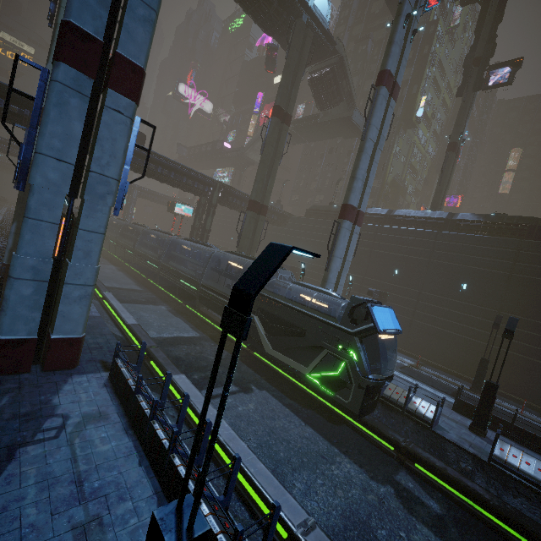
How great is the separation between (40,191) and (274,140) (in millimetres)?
21755

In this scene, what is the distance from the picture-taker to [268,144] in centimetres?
2536

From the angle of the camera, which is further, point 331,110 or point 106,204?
point 331,110

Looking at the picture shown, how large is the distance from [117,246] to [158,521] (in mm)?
41030

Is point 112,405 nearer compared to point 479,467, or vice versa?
point 112,405

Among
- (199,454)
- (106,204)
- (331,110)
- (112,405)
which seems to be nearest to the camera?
(199,454)

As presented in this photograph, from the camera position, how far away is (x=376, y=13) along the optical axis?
158 feet

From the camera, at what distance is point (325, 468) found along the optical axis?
930 cm

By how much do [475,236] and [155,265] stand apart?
30.2 metres

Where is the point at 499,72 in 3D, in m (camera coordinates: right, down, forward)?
(23.72, -20.56, 28.06)

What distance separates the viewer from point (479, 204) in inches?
2835

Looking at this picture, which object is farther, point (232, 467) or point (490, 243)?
point (490, 243)

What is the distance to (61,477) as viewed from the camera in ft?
18.2

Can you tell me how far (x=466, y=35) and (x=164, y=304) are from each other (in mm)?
71928

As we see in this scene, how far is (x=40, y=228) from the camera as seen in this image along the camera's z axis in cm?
788

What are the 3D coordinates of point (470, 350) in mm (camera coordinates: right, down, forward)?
(16987, 6788, 22984)

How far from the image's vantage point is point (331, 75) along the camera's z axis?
105 feet

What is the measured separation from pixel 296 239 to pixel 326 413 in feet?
91.5

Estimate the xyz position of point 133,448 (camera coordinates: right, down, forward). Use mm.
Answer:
(-3410, 4417, 6715)

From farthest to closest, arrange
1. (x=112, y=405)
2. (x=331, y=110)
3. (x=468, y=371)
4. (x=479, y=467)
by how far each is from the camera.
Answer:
(x=331, y=110) > (x=468, y=371) > (x=479, y=467) > (x=112, y=405)

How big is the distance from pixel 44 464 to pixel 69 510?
135 cm

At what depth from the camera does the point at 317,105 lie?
35.5 meters

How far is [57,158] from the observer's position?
7.74m
